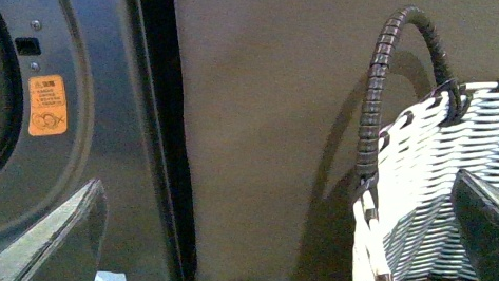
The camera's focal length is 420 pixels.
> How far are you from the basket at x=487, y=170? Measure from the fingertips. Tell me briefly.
Estimated at 37.5 centimeters.
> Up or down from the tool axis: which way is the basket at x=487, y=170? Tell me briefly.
The gripper should go down.
